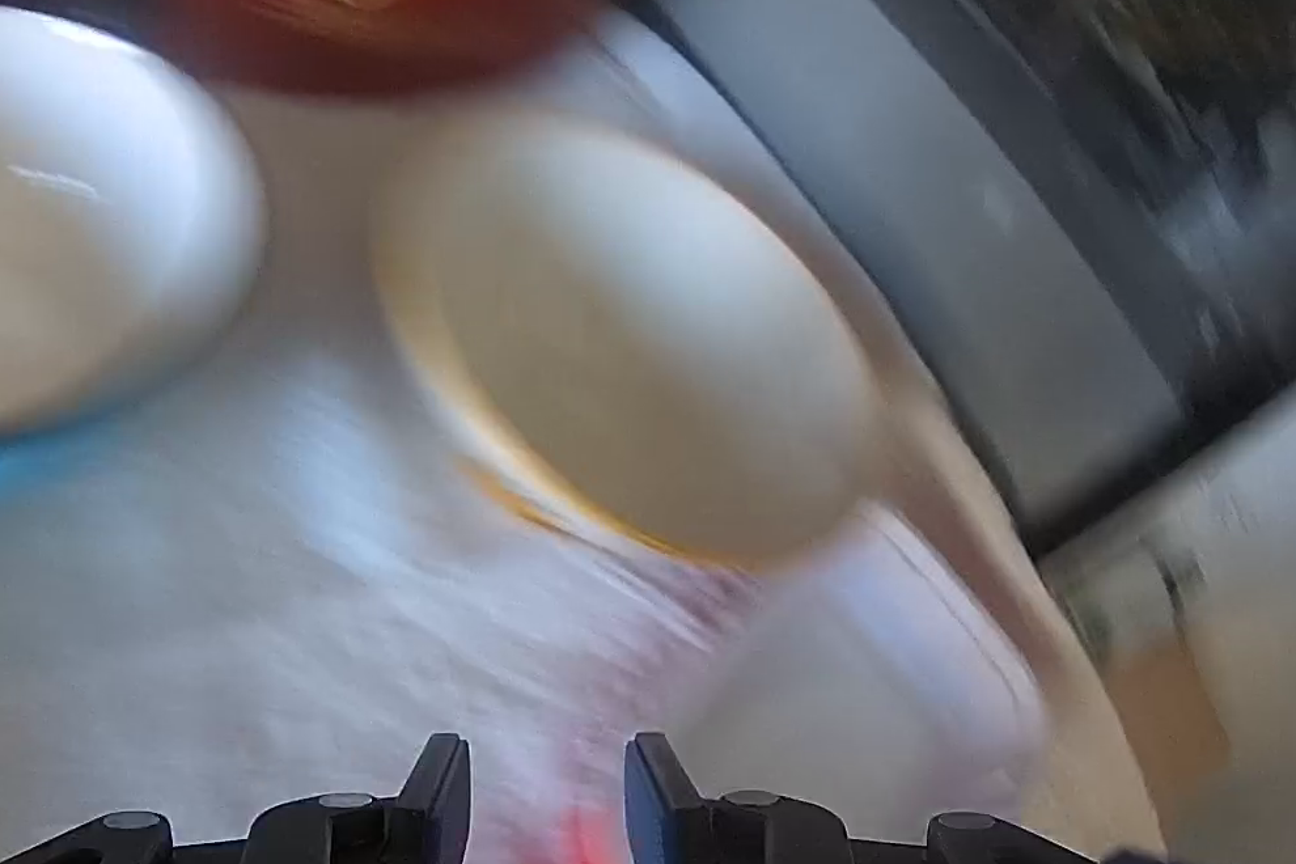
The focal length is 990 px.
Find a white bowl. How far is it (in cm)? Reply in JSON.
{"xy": [644, 367], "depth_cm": 30.3}
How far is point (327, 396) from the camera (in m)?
0.27
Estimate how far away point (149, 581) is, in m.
0.22
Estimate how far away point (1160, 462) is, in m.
0.28
